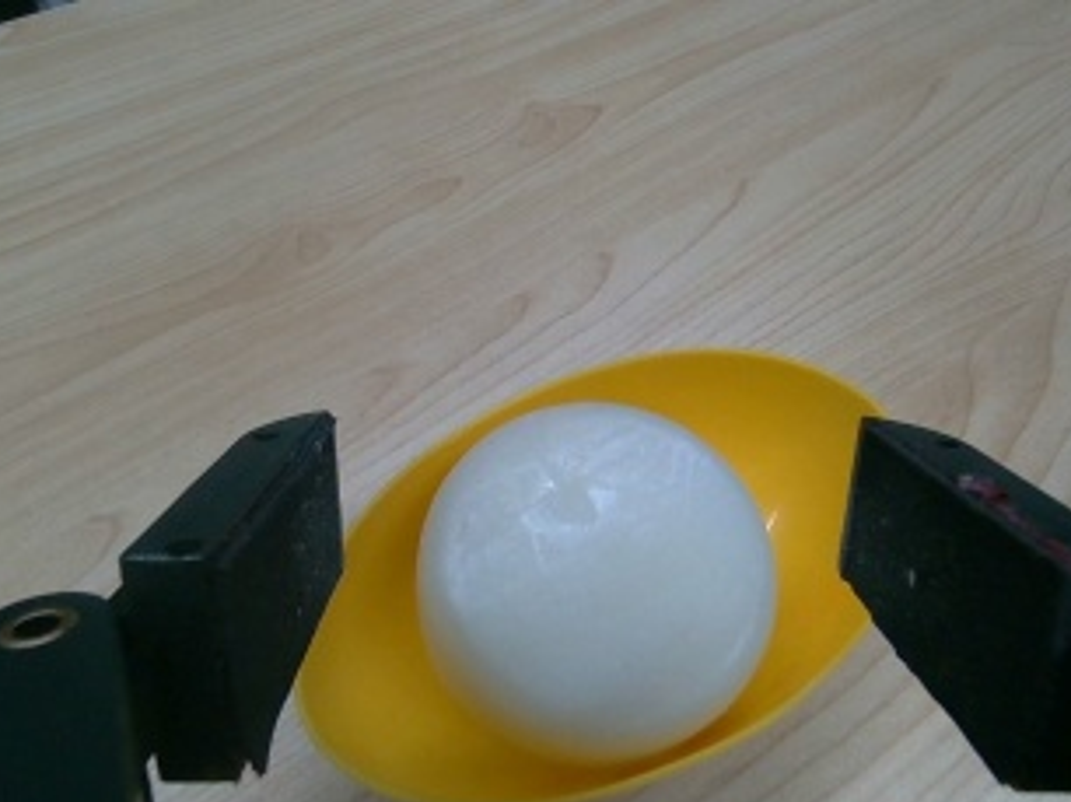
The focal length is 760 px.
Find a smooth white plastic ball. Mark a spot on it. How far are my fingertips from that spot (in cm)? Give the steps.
Where the fingertips would meet: pixel (583, 471), depth ≈ 11.4 cm
Smooth white plastic ball: pixel (596, 558), depth ≈ 12.9 cm
Ahead = object depth - fingertip depth = 12.9 - 11.4 = 1.5 cm
Right of the fingertips ≈ 0.4 cm
Down from the fingertips ≈ 1.6 cm
Straight-line distance = √(ahead² + right² + down²) = √(1.5² + 0.4² + 1.6²) = 2.2 cm
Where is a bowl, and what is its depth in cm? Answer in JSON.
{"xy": [771, 411], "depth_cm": 16.7}
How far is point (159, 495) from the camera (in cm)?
20.3
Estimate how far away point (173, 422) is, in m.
0.215
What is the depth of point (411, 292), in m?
0.242
